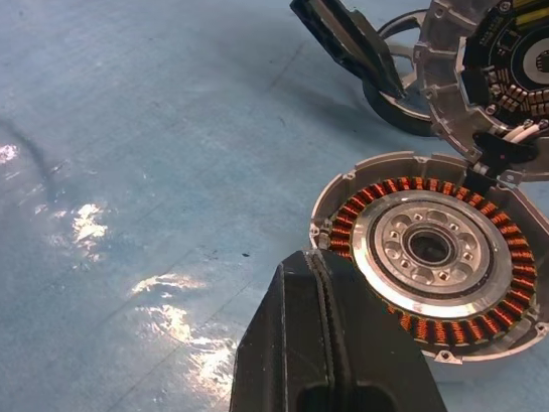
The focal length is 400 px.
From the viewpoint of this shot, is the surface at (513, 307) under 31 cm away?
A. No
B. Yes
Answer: B.
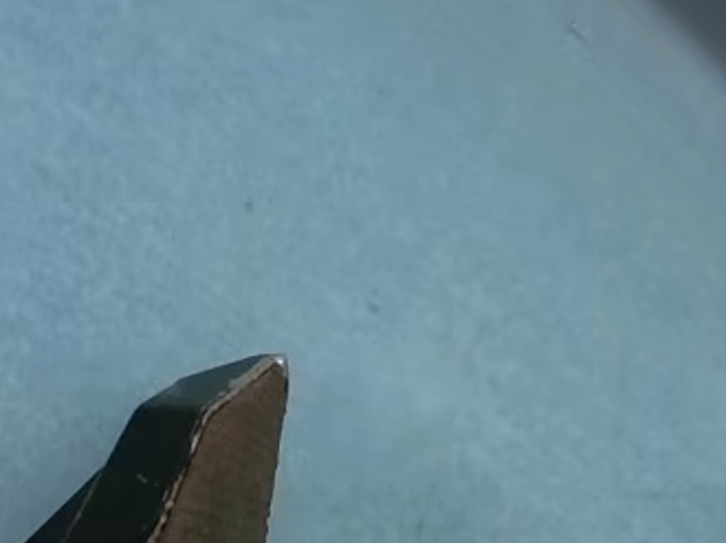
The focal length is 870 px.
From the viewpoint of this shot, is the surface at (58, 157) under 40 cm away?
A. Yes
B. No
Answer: A.
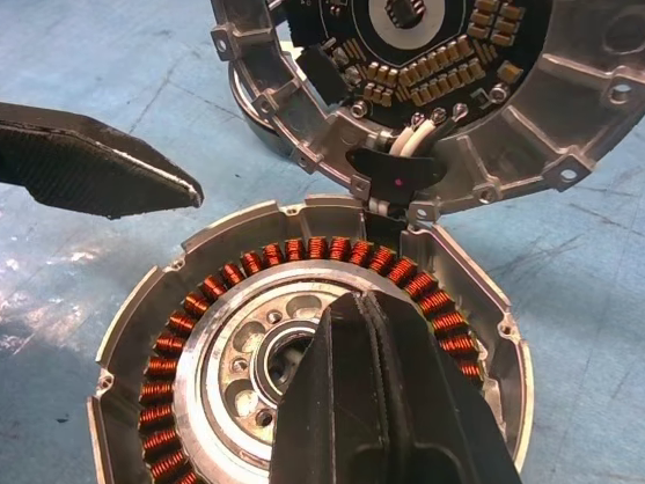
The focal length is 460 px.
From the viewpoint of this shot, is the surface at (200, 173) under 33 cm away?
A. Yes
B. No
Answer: A.
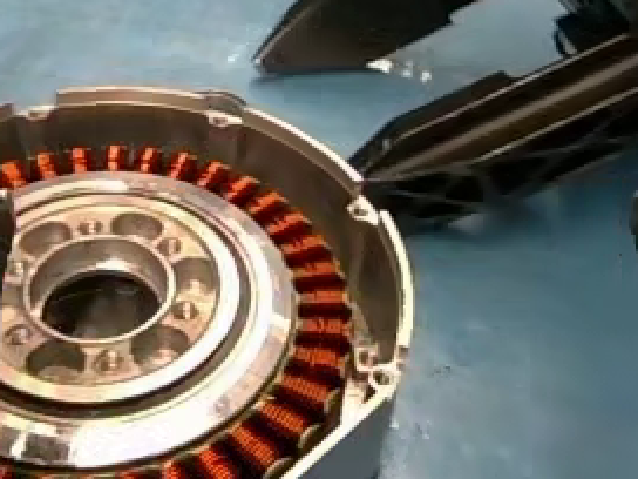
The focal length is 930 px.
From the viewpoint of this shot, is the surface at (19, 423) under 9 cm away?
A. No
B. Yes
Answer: A.
